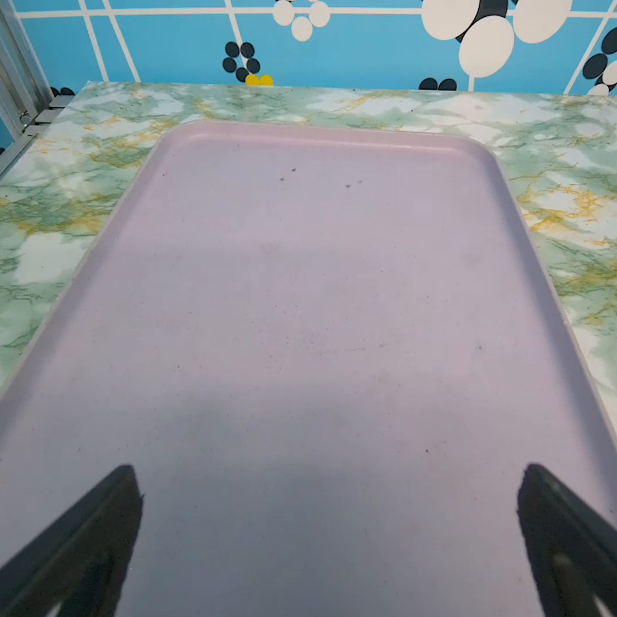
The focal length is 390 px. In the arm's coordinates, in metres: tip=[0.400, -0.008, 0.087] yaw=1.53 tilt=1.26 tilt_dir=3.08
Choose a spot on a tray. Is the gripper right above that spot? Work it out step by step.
Tray: at (304, 338)
Spot straight below the gripper: (313, 559)
Offset right in the picture ~ -0.006 m
Offset up in the picture ~ 0.096 m
Picture right, in the arm's axes = (cos(yaw), sin(yaw)) = (cos(1.53), sin(1.53)) = (0.041, 0.999)
Picture up, in the arm's axes = (-sin(yaw), cos(yaw)) = (-0.999, 0.041)
Move = offset right * picture right + offset up * picture up = -0.006 * (0.041, 0.999) + 0.096 * (-0.999, 0.041) = (-0.096, -0.002) m
New position = tip + move = (0.400, -0.008) + (-0.096, -0.002) = (0.304, -0.010) m
Distance to move = sqrt((-0.096)**2 + (-0.002)**2) = 0.096 m
Lined up (within 0.02 m)? 0.096 >= 0.02, so no
